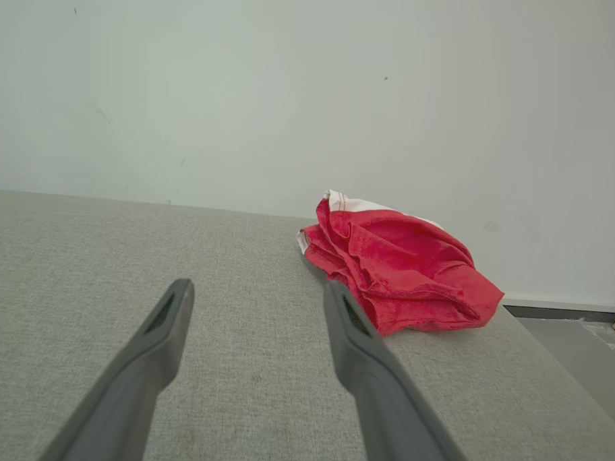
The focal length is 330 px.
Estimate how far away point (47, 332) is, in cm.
21.6
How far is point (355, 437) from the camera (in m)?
0.19
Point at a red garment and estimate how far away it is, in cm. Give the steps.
Position in the image: (381, 250)
Opposite edges: (328, 193), (459, 328)
Size in pixels = sqrt((459 - 328)^2 + (328 - 193)^2) = 188 px
Real size ≈ 16.2 cm
Distance = focal length * real size / size in pixels = 330 * 16.2 / 188 = 28.4 cm
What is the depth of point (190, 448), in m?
0.17
